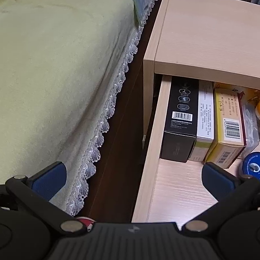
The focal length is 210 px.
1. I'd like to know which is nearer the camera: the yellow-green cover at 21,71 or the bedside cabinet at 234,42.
The bedside cabinet, by the look of it.
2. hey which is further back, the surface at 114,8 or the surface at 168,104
I think the surface at 114,8.
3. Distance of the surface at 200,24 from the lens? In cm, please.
It's roughly 35.4 cm from the lens.
